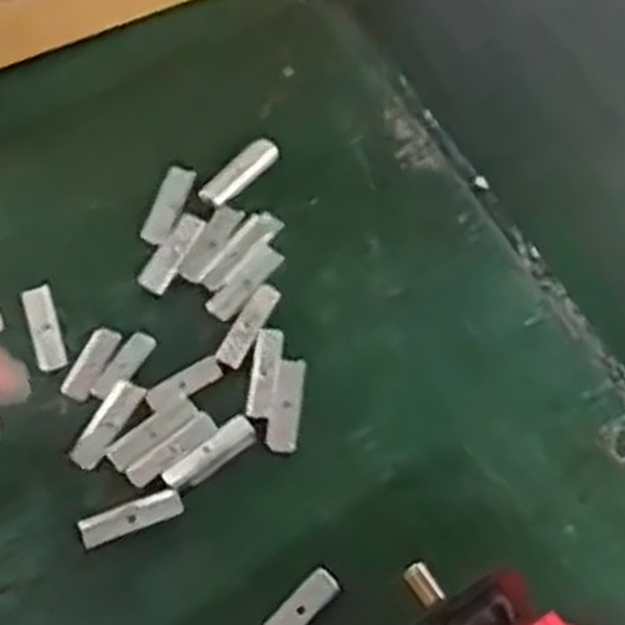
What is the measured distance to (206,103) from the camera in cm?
35.8

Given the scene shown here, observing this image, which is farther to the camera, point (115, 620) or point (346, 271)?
point (346, 271)

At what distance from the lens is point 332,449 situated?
0.976 feet

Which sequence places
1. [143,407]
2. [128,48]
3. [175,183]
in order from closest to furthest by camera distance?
[143,407]
[175,183]
[128,48]

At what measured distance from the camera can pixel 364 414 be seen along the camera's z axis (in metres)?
0.301

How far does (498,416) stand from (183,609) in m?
0.110

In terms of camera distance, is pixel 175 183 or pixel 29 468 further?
pixel 175 183

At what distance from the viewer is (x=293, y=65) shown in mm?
363

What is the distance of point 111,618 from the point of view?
282 mm

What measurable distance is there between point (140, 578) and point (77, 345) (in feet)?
0.263

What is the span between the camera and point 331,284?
1.053 feet

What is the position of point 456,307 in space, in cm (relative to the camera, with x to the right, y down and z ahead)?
(4.7, -0.2, 31.5)

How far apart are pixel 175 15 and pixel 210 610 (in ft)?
0.741

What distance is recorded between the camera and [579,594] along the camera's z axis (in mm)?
276

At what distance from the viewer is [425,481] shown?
290 mm

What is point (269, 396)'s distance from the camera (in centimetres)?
30.5

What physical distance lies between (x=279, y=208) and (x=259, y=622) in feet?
0.447

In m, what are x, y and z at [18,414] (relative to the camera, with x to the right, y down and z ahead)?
(-0.094, 0.033, 0.313)

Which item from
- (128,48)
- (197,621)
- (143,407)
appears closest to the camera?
(197,621)

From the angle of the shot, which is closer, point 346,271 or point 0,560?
point 0,560

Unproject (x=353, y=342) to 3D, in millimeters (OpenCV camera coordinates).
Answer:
(13, 10, 312)

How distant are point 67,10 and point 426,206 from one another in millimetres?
150

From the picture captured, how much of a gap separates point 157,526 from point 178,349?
0.058 m
